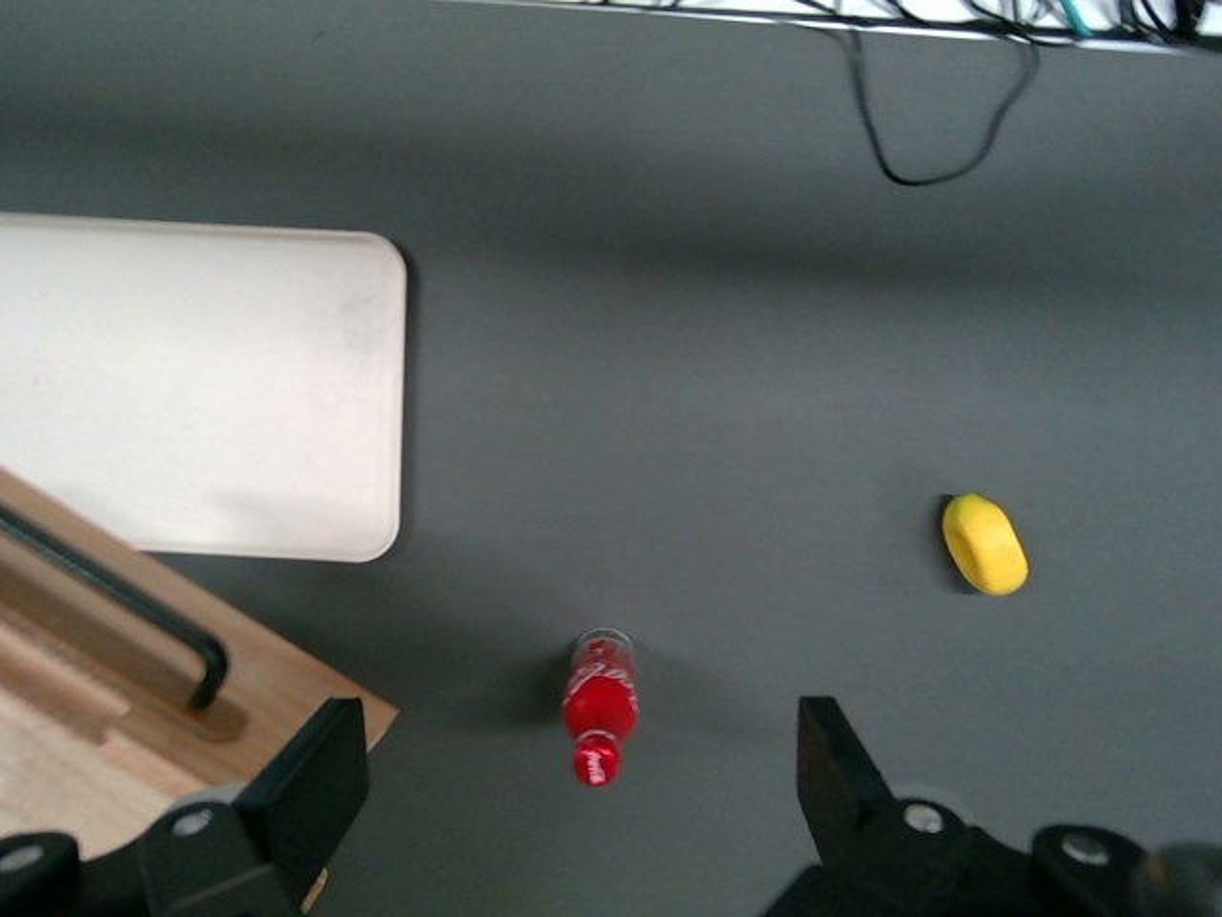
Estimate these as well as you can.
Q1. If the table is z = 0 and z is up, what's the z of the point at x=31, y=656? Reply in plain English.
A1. The point at x=31, y=656 is 28.9cm above the table.

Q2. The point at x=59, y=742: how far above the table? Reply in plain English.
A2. Measured up from the table, the point at x=59, y=742 is at 31.0cm.

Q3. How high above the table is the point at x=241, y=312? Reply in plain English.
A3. Relative to the table, the height of the point at x=241, y=312 is 0.0cm.

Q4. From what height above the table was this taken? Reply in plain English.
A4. The camera is 61.1cm above the table.

